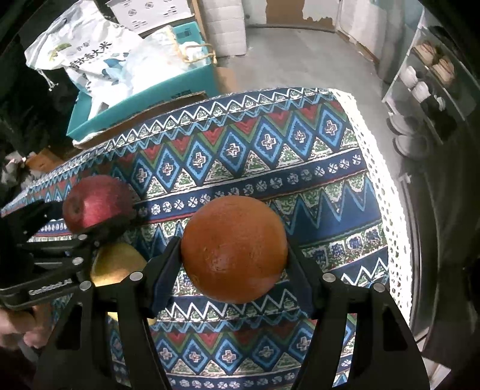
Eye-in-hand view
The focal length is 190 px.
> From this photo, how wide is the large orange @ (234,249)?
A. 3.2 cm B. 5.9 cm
B
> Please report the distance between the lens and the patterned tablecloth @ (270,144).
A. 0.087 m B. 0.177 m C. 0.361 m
B
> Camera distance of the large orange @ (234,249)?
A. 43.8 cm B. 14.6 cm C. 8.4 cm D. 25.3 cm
C
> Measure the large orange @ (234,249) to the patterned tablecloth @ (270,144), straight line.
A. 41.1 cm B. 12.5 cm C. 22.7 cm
B
